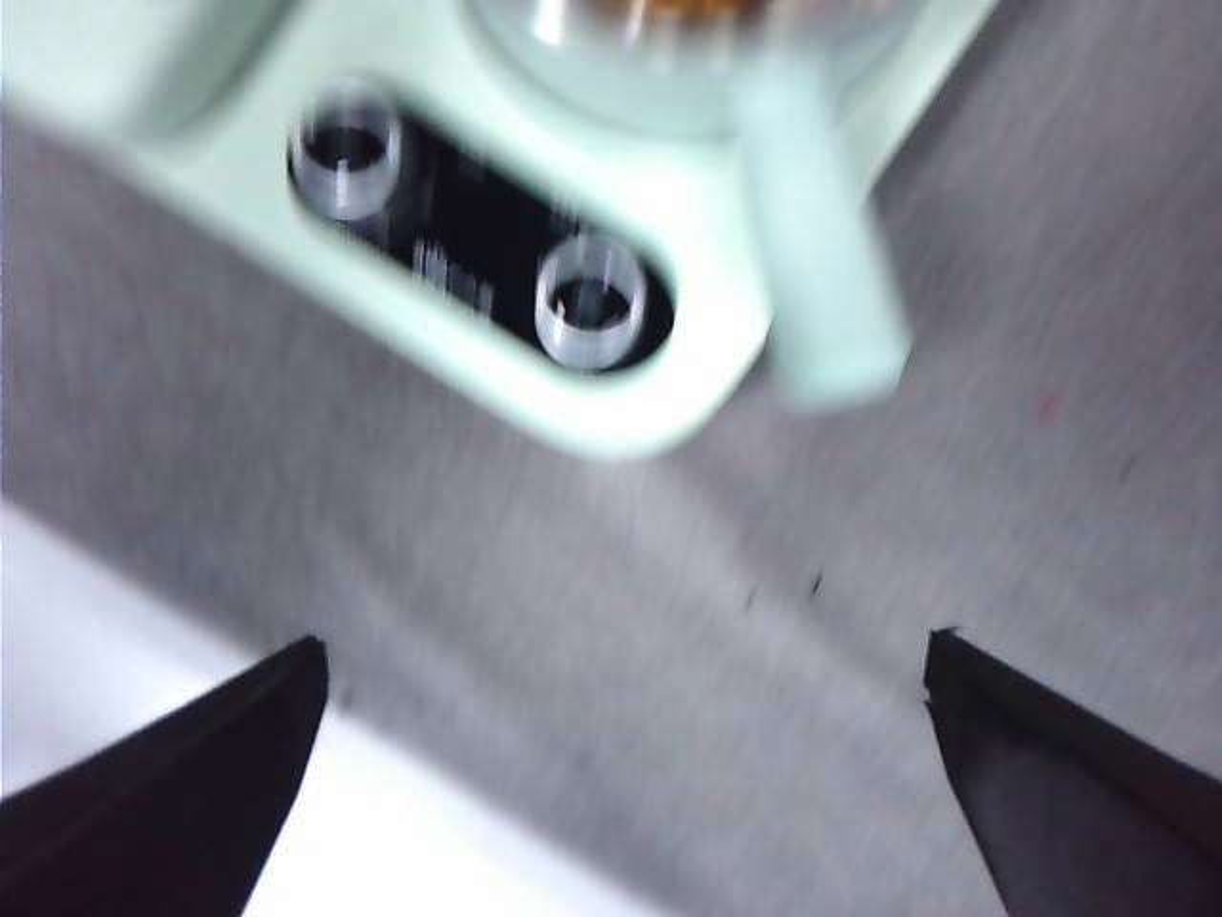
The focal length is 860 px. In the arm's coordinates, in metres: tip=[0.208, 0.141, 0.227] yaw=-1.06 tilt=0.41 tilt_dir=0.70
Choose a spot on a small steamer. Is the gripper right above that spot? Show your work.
Small steamer: pixel (812, 237)
Going straight down, the gripper lands at: (668, 551)
Gap right in the picture ≈ 0.037 m
Gap up in the picture ≈ 0.086 m
Picture right, in the arm's axes = (cos(yaw), sin(yaw)) = (cos(-1.06), sin(-1.06)) = (0.489, -0.872)
Picture up, in the arm's axes = (-sin(yaw), cos(yaw)) = (0.872, 0.489)
Move = gap right * picture right + gap up * picture up = 0.037 * (0.489, -0.872) + 0.086 * (0.872, 0.489) = (0.093, 0.010) m
Target = tip + move = (0.208, 0.141) + (0.093, 0.010) = (0.301, 0.151) m
Distance to move = sqrt(0.093^2 + 0.010^2) = 0.094 m
Lined up (within 0.02 m)? 0.094 >= 0.02, so no
